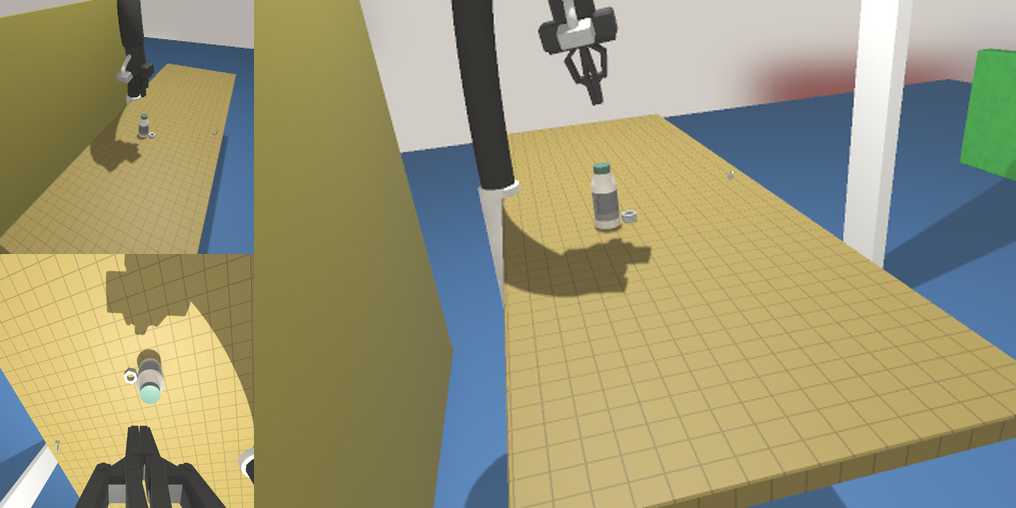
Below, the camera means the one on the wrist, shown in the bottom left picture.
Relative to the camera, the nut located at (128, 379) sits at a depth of 345 mm.
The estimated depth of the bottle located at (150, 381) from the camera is 244 mm.
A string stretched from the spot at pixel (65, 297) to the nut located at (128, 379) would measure 194 mm.
